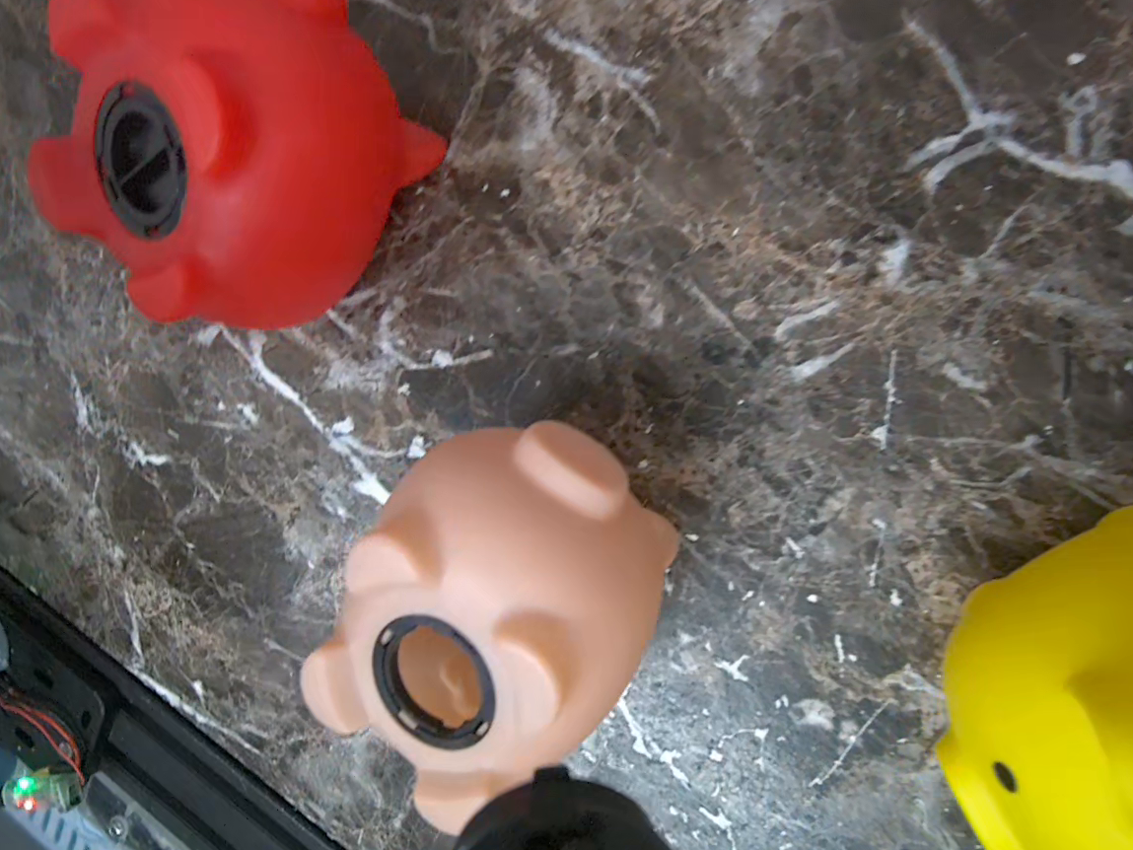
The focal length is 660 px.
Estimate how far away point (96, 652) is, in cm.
37.2
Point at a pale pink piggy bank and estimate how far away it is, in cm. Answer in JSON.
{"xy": [506, 573], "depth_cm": 18.7}
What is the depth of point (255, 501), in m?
0.332
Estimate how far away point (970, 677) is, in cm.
19.7
